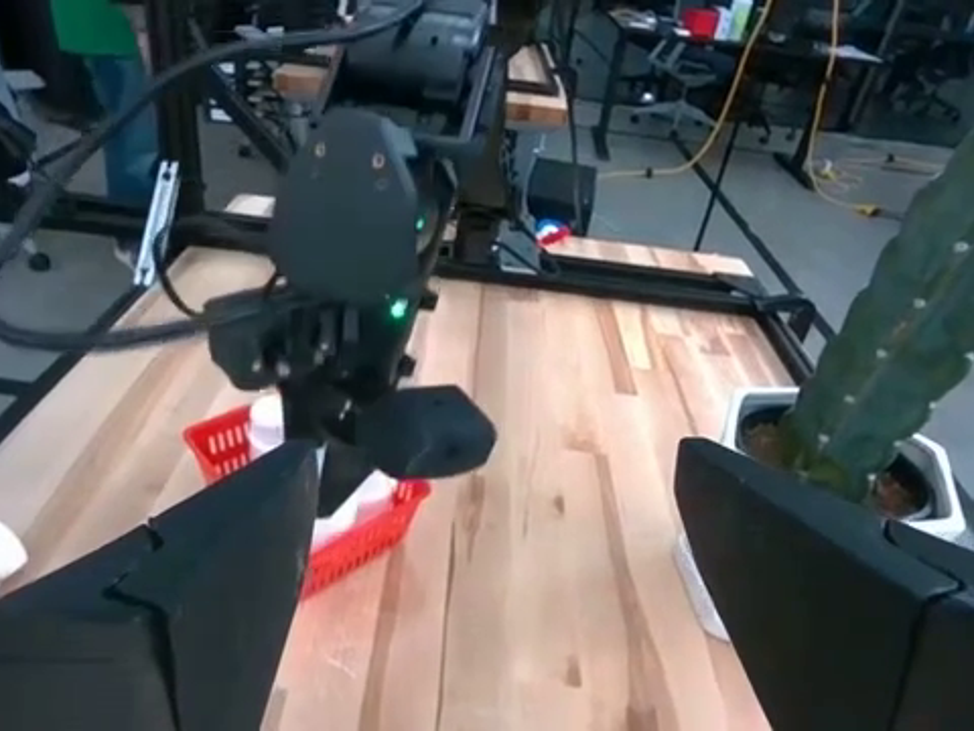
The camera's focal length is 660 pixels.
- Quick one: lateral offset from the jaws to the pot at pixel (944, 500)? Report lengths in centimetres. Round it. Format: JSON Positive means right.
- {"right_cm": 27}
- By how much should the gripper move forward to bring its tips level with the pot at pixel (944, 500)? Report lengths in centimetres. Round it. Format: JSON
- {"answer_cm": 22}
